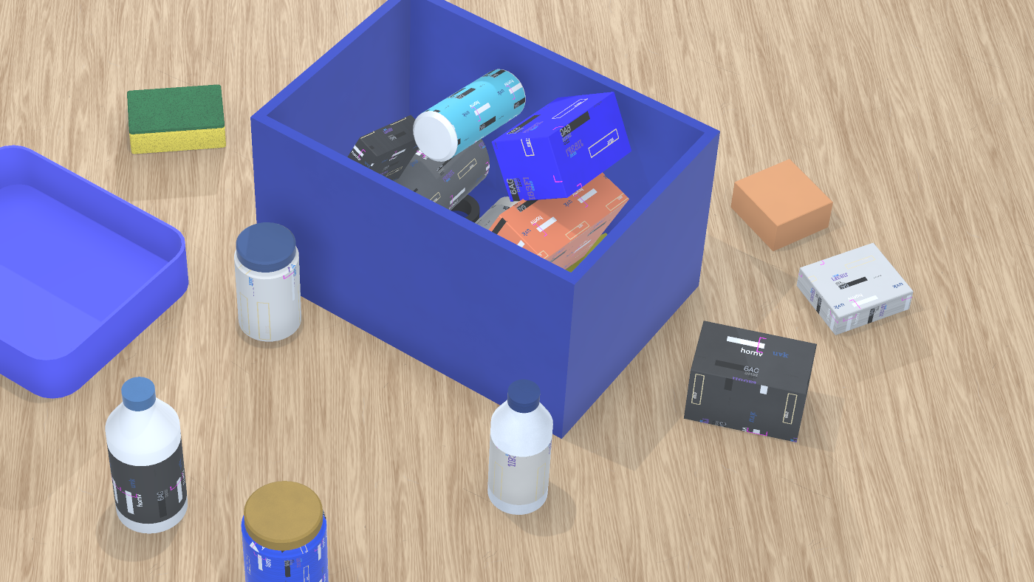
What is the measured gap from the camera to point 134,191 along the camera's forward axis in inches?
98.33

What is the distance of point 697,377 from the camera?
7.408 ft

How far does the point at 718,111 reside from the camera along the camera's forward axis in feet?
8.61

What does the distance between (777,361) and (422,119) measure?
1.385 ft

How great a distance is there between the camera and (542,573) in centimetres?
216.8

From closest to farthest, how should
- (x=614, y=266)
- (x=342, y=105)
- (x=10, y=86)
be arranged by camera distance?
(x=614, y=266) → (x=342, y=105) → (x=10, y=86)

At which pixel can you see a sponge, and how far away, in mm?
[176,119], 2526 mm

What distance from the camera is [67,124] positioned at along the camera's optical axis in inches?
101.05

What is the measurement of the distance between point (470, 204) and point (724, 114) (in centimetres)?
33.8

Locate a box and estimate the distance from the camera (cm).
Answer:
(750,381), 224.5 cm

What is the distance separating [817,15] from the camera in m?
2.75

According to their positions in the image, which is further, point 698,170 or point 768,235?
point 768,235

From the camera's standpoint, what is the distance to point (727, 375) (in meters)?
2.25

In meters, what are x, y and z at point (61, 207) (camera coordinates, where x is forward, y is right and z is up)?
(2.472, -0.486, 0.089)

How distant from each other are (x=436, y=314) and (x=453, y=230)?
5.07 inches

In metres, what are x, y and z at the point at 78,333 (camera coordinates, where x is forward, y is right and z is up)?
(2.349, -0.445, -0.043)

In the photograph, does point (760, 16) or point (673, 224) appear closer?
point (673, 224)

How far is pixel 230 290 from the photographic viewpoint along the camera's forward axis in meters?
2.40

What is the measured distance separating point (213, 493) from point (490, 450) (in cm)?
27.2
